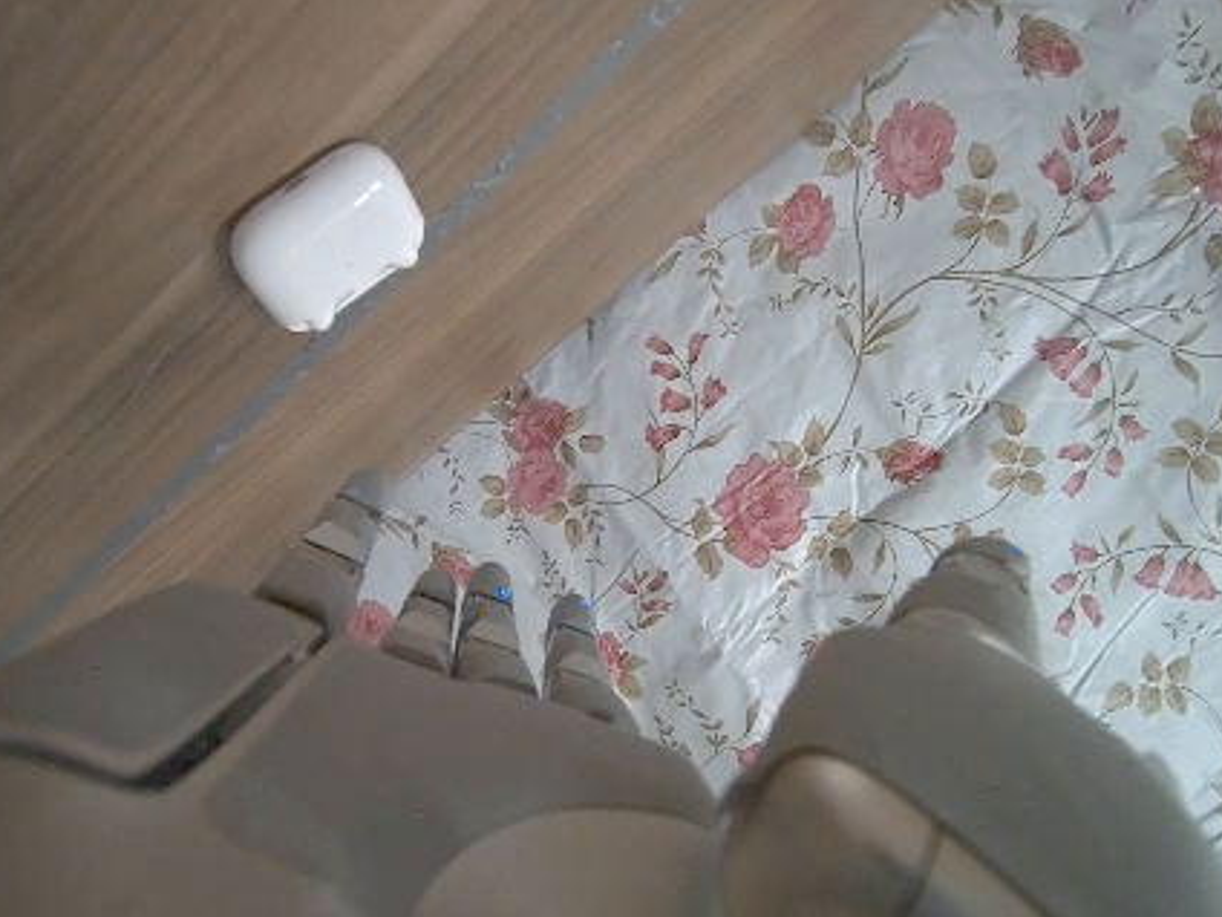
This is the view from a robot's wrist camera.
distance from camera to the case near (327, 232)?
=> ~202 millimetres
